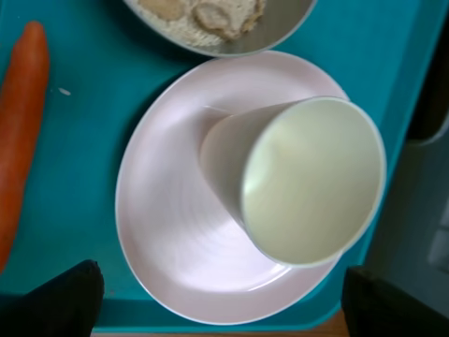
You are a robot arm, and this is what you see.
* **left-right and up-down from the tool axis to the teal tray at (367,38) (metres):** right: 0.114 / up: 0.060
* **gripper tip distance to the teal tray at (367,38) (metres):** 0.228
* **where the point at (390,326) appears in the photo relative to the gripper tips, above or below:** below
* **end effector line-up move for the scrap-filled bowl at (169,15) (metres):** left: 0.029 / up: 0.075
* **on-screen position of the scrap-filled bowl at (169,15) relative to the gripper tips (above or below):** above
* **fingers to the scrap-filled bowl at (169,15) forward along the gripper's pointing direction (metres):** 0.118
